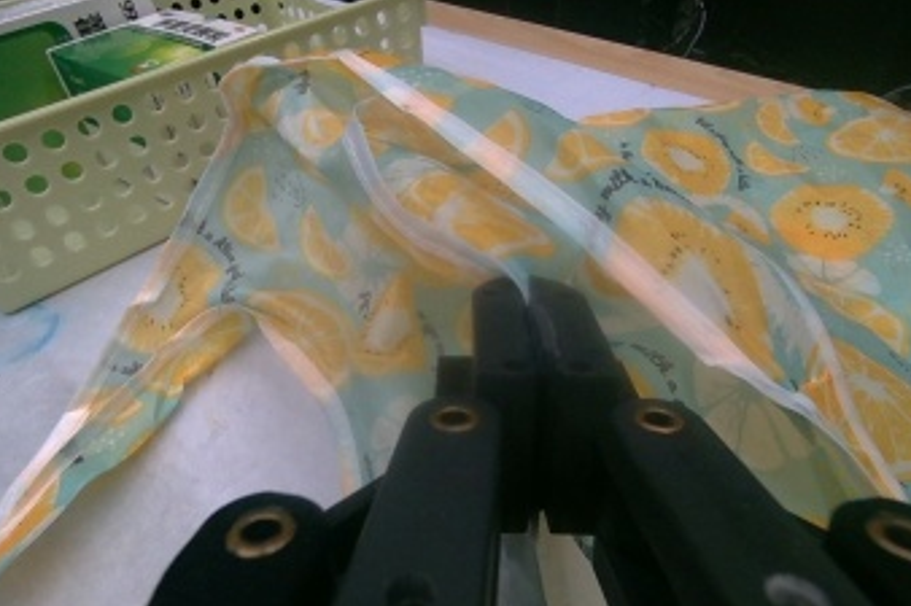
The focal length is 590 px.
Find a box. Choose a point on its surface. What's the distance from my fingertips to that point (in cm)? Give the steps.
Where the fingertips would meet: pixel (521, 354), depth ≈ 11.2 cm
Box: pixel (168, 36), depth ≈ 30.0 cm
Forward = object depth − fingertip depth = 30.0 − 11.2 = 18.8 cm
Right of the fingertips ≈ -16.7 cm
Down from the fingertips ≈ -15.0 cm
Total distance = √(forward² + right² + down²) = √(18.8² + (-16.7)² + (-15.0)²) = 29.3 cm
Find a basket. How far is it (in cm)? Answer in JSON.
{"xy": [47, 195], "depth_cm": 25.0}
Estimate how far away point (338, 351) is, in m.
0.205
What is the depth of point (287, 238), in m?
0.209
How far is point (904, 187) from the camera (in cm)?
26.2
